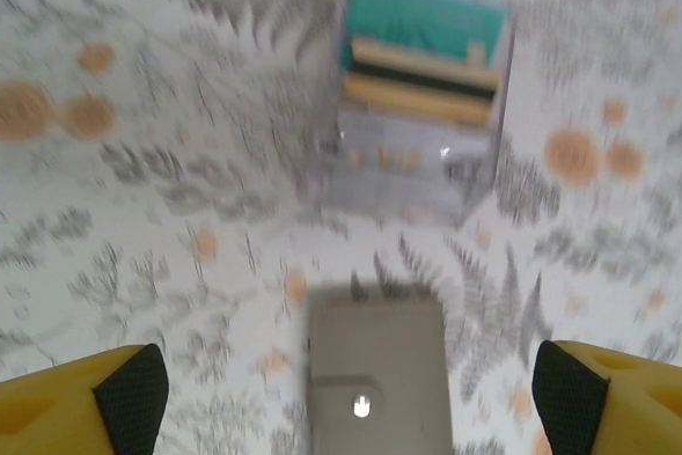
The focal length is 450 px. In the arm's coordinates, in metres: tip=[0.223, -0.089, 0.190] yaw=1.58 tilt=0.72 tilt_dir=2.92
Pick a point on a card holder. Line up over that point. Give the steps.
Card holder: at (379, 401)
Going straight down, the gripper lands at: (289, 331)
Offset right in the image ~ 0.052 m
Offset up in the image ~ -0.039 m
Image right, in the arm's axes = (cos(yaw), sin(yaw)) = (cos(1.58), sin(1.58)) = (-0.009, 1.000)
Image up, in the arm's axes = (-sin(yaw), cos(yaw)) = (-1.000, -0.009)
Move = offset right * image right + offset up * image up = 0.052 * (-0.009, 1.000) + (-0.039) * (-1.000, -0.009) = (0.039, 0.052) m
Goal = tip + move = (0.223, -0.089) + (0.039, 0.052) = (0.262, -0.037) m
Length of the move = sqrt(0.039**2 + 0.052**2) = 0.065 m
Lined up to begin with (within 0.02 m)? 0.065 >= 0.02, so no
